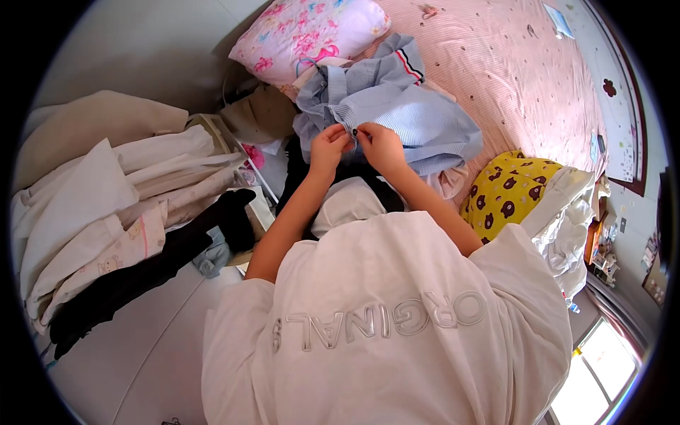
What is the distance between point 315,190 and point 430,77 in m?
0.552

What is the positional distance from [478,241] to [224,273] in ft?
2.962

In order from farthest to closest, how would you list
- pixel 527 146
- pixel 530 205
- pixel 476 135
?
pixel 527 146, pixel 476 135, pixel 530 205

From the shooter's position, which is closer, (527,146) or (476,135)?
(476,135)

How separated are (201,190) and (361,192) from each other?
1.220ft

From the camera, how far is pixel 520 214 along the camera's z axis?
0.387m

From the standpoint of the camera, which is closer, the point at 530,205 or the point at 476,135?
the point at 530,205

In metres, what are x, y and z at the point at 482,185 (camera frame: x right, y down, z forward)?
(0.454, -0.119, 0.590)

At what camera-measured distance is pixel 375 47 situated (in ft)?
1.655

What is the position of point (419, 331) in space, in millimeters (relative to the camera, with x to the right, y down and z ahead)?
(62, 88, 151)

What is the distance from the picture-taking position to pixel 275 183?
1145 mm

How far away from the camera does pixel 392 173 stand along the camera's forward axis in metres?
0.331

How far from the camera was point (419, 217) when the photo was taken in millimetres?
237

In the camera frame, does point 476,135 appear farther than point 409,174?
Yes

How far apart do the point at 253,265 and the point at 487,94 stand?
88.1cm

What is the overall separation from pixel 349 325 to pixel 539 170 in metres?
0.603

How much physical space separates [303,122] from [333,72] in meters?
0.175

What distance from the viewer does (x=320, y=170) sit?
13.95 inches

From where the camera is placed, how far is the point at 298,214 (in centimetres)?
34.8

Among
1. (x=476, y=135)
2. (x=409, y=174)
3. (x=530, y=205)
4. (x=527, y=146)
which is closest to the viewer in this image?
(x=409, y=174)

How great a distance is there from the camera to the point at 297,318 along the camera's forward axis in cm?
17.2

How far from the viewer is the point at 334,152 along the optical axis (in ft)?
1.169

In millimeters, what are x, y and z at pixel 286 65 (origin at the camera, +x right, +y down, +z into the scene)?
(-147, -415, 452)
